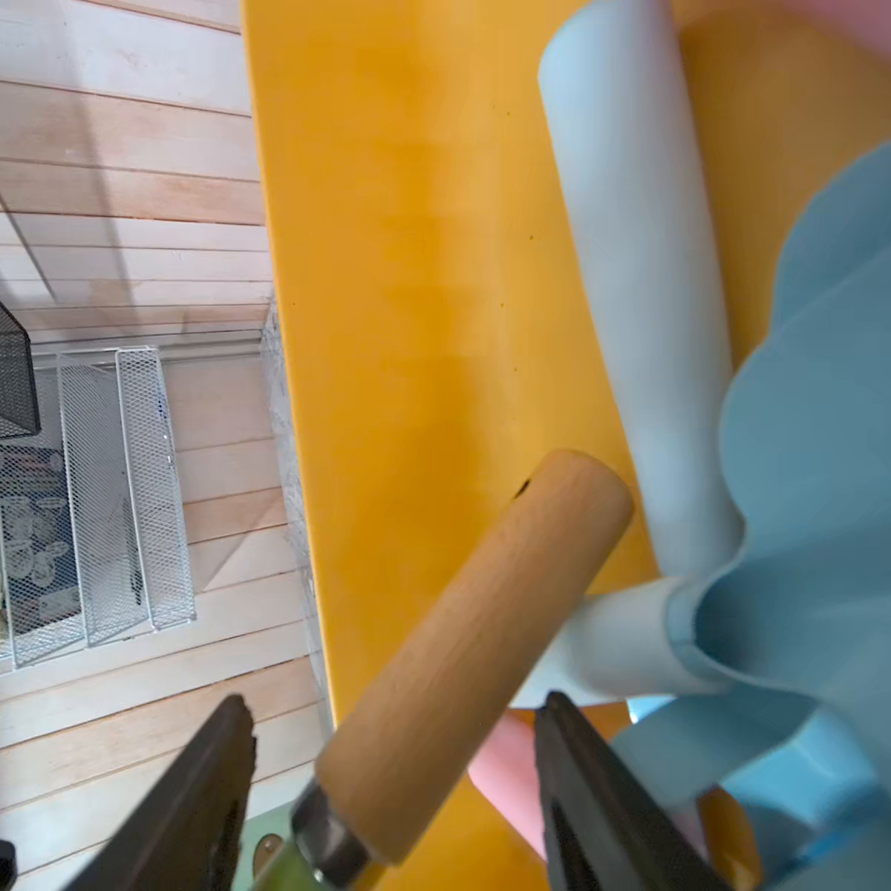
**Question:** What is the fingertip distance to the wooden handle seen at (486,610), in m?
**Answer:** 0.026

